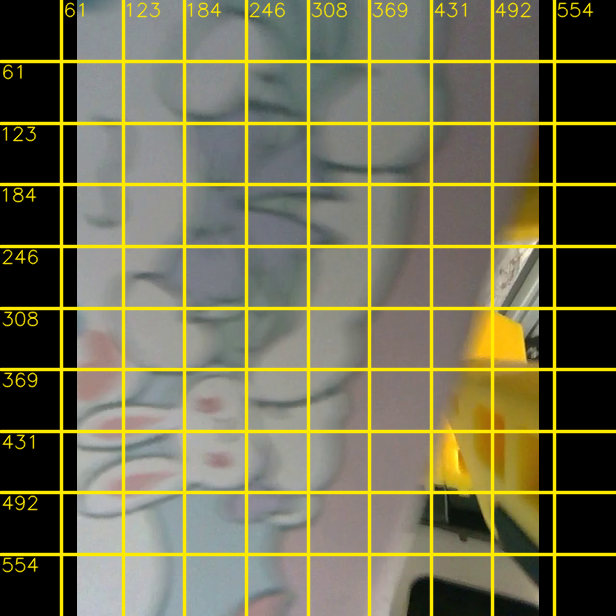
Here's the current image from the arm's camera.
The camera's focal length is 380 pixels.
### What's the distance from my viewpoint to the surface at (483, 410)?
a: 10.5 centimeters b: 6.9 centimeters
b: 6.9 centimeters

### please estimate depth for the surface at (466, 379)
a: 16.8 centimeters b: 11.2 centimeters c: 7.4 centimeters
c: 7.4 centimeters

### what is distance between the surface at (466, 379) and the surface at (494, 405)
1.0 centimeters

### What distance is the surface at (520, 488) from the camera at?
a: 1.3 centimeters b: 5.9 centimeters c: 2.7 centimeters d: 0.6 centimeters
b: 5.9 centimeters

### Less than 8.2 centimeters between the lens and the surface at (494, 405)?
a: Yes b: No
a: Yes

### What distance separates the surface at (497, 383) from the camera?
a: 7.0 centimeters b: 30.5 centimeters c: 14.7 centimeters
a: 7.0 centimeters

